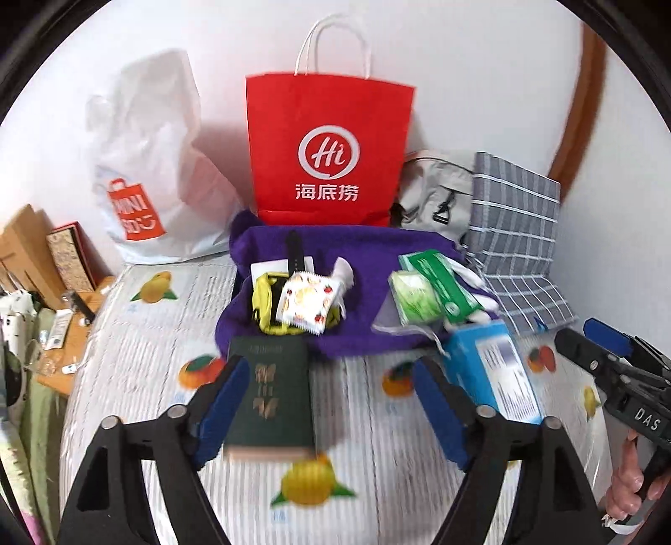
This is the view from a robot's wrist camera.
The camera sees the white plastic bag at x=147, y=168 at a depth of 222 mm.
The camera sees the plaid cushion at x=516, y=227 at a depth of 362 mm.
The camera sees the red paper bag at x=329, y=151 at a depth of 323 mm.
The camera sees the grey bag at x=436, y=193 at a depth of 399 mm.
